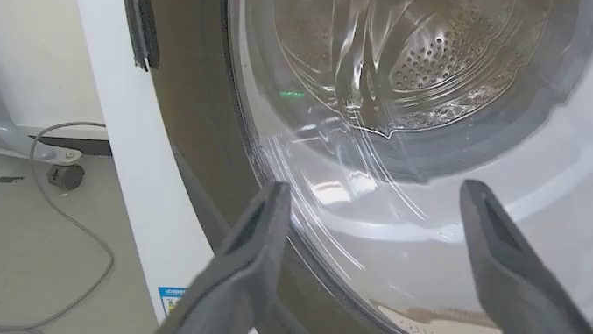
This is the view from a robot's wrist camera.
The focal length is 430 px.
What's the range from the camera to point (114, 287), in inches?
30.5 in
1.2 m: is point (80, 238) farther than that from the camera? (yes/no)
no
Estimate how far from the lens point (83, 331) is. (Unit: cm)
70.2 cm
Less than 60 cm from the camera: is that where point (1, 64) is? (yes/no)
no
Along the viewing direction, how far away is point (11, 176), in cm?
106.8 cm
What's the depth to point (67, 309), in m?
0.742 m
